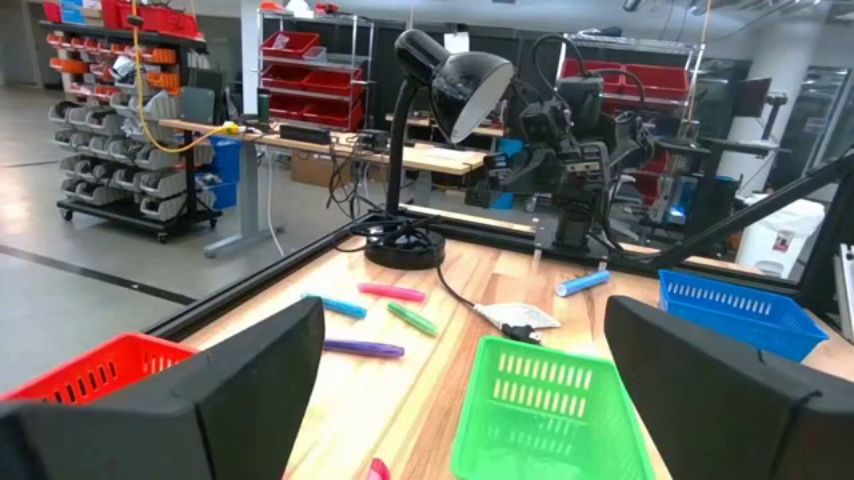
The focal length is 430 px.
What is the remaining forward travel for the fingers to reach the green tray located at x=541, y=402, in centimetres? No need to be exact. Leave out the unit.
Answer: 20
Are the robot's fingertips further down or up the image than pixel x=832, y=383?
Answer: up
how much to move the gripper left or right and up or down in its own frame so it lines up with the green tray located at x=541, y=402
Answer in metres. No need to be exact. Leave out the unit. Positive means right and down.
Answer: +0.08, +0.20
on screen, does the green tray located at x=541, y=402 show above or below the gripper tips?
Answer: below
